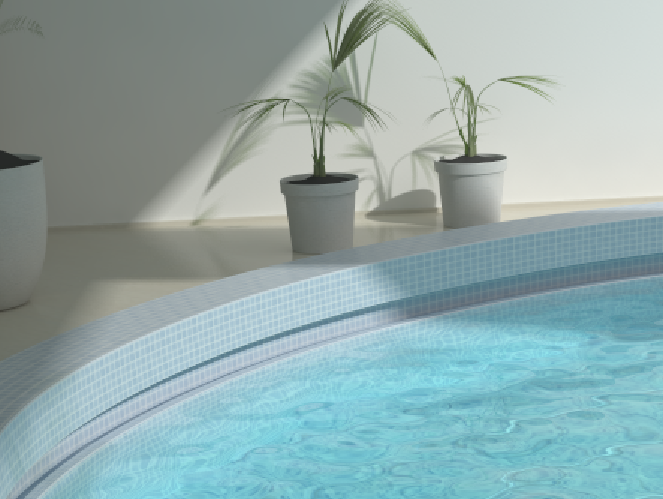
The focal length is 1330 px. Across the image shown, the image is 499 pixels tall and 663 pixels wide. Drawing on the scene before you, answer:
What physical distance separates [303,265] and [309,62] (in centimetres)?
189

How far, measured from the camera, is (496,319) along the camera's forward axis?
6437 millimetres

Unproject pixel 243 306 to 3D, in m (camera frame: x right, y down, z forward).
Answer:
(-0.38, 0.24, 5.69)

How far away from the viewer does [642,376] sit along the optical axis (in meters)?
5.43

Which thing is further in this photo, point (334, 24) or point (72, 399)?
point (334, 24)

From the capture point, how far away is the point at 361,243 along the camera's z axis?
712 cm

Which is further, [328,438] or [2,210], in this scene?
[2,210]

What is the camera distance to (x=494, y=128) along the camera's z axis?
7867 mm

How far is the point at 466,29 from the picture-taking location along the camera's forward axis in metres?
7.75

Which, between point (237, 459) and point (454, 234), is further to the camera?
point (454, 234)

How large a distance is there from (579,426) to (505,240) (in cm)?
195

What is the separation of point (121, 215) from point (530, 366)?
3152 millimetres

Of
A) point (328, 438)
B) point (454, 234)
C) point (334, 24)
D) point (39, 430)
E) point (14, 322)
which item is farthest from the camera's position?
point (334, 24)

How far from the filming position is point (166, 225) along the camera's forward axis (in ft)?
26.0

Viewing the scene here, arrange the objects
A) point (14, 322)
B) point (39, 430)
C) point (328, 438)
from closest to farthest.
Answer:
point (39, 430) < point (328, 438) < point (14, 322)

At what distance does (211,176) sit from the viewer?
788 cm

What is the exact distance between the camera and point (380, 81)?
7.79 metres

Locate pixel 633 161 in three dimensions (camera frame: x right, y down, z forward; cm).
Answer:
(180, -52, 792)

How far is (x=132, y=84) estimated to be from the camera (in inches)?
306

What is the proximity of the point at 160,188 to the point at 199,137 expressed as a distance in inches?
14.9

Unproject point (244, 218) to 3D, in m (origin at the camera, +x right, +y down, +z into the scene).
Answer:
(-0.51, -0.18, 7.92)

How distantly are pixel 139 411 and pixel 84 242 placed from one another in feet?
7.87

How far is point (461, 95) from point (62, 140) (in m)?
2.34
